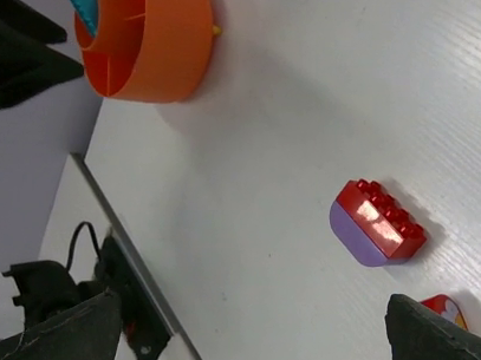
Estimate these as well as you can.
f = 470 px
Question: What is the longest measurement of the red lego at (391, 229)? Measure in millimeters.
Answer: 69 mm

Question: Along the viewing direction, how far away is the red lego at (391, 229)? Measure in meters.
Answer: 0.315 m

